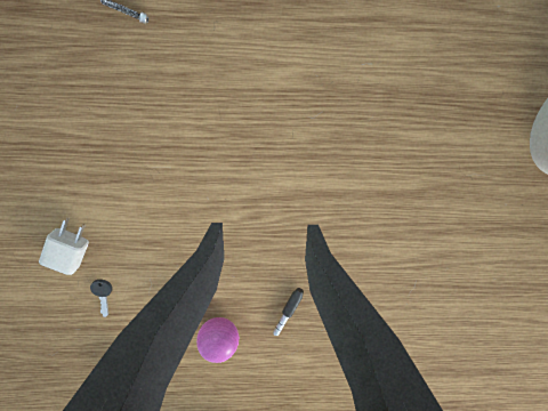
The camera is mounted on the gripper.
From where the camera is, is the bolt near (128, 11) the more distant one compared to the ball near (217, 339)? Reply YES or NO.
NO.
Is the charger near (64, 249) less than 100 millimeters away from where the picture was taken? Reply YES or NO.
NO.
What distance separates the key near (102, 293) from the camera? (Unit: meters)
0.282 meters.
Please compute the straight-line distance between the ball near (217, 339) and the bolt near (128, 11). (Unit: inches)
10.1 inches.
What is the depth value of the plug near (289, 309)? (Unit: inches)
11.5 inches.
